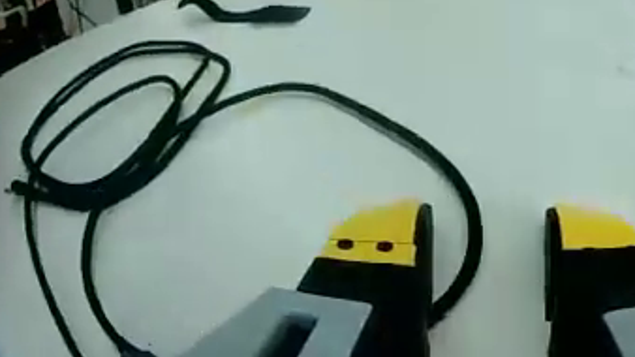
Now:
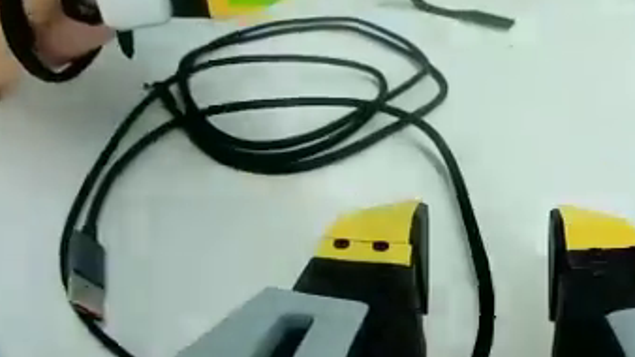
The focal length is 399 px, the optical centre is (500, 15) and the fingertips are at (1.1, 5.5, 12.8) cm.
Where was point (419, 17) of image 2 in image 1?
[215, 29]
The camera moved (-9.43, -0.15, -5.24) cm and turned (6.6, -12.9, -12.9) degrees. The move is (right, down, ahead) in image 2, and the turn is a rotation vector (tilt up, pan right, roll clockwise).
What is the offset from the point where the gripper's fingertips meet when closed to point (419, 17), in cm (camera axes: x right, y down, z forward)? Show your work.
Same point in image 1: (215, 29)
Lens distortion: too large to triangulate
Depth ≈ 35.3 cm
Right of the camera = (x - centre x) × depth / focal length = (419 - 500) × 35.3 / 399 = -7.2 cm
Down from the camera = (y - centre y) × depth / focal length = (17 - 15) × 35.3 / 399 = 0.2 cm
From the fingertips = (right, down, depth) - fingertips = (-7.2, 0.2, 35.3) - (1.1, 5.5, 12.8) = (-8.3, -5.3, 22.5) cm
Between the fingers? no
